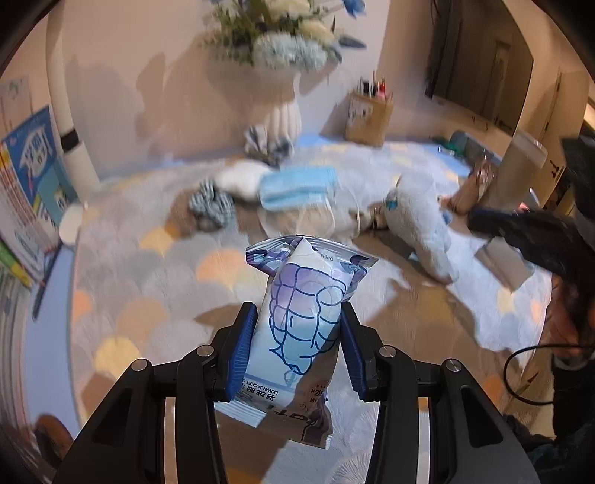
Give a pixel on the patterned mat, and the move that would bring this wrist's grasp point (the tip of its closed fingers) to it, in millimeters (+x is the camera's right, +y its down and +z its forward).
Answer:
[148,268], offset (-156, -13, 77)

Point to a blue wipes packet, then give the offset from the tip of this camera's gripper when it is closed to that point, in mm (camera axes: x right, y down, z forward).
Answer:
(303,320), offset (4, -1, -28)

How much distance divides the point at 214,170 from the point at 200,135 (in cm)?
10.0

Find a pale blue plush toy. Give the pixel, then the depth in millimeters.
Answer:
(416, 220), 206 millimeters

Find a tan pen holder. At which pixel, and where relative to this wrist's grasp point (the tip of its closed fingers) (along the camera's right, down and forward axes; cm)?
(368,119), offset (15.1, -29.9, 26.8)

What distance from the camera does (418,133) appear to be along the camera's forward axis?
0.590m

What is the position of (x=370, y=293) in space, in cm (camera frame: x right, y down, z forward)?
(7.5, 4.5, 21.6)

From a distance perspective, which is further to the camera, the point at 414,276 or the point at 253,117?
the point at 253,117

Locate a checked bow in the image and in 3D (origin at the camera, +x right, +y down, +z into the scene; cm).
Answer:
[265,147], at (-4.5, -15.6, 32.9)

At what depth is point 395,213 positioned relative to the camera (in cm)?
21.8

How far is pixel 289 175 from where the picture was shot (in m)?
0.247

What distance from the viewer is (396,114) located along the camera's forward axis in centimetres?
50.4

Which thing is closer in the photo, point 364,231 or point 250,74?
point 364,231

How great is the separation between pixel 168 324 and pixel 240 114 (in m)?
0.371

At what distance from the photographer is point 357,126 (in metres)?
0.422

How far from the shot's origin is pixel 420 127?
572 mm

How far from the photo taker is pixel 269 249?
0.137 metres

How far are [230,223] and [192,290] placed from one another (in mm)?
95

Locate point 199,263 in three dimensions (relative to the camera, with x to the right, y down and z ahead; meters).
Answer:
(-0.099, 0.015, 0.221)

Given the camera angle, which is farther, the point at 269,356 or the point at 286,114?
the point at 286,114

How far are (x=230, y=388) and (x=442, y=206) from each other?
0.403 metres

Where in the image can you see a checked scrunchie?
(209, 203)

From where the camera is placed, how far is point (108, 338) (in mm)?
150
